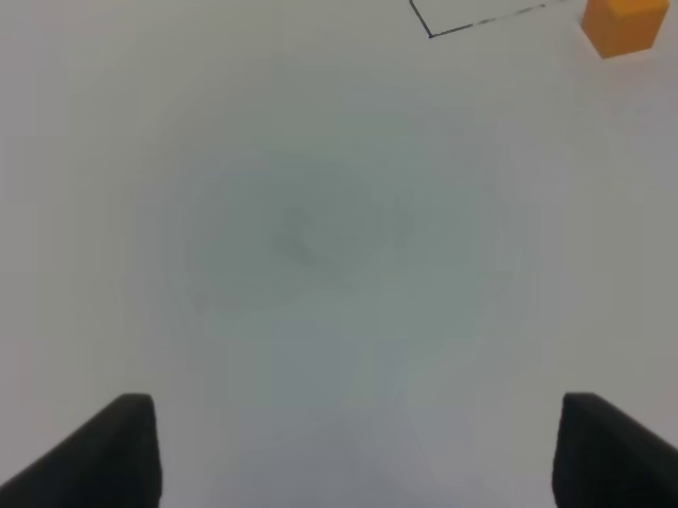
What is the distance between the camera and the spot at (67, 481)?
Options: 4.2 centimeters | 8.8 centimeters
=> 8.8 centimeters
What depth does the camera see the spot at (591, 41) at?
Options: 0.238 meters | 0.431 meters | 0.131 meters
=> 0.431 meters
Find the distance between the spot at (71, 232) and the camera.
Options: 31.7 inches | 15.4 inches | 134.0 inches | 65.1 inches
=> 15.4 inches
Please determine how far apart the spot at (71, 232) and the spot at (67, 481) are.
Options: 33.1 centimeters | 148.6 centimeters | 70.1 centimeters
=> 33.1 centimeters
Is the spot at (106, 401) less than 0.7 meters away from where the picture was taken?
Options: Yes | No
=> Yes
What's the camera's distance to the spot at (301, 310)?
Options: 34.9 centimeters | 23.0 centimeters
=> 34.9 centimeters
